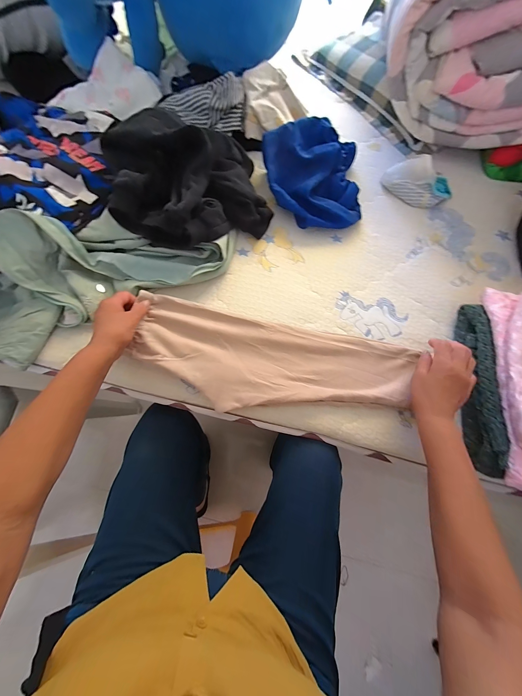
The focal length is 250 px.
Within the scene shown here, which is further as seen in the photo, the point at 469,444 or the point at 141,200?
the point at 141,200

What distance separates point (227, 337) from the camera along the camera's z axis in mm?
445

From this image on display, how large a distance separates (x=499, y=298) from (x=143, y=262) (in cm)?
65.6

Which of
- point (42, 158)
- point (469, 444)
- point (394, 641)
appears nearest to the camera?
point (469, 444)

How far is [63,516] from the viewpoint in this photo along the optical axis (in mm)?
796

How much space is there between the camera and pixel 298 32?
88.1 centimetres

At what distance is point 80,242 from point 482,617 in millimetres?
736

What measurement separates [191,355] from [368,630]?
94.8cm

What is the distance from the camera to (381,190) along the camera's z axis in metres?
0.63

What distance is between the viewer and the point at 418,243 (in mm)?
572

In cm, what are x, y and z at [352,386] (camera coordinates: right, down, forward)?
(15.6, 6.5, 43.3)

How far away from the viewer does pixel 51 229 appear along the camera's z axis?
1.382 feet

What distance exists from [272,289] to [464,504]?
428 mm

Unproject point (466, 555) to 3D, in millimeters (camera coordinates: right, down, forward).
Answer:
(226, 229, 278)

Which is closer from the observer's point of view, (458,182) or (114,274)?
(114,274)

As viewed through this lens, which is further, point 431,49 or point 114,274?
point 431,49

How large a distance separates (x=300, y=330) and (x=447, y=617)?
39.3cm

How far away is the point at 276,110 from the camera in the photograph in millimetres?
616

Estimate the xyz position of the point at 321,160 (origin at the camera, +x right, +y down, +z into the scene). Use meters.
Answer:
(0.124, -0.382, 0.518)

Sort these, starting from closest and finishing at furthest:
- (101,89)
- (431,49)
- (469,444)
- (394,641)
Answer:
(469,444), (431,49), (101,89), (394,641)

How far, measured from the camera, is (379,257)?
0.56 meters

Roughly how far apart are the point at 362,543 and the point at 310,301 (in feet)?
2.83

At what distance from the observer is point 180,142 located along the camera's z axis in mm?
465
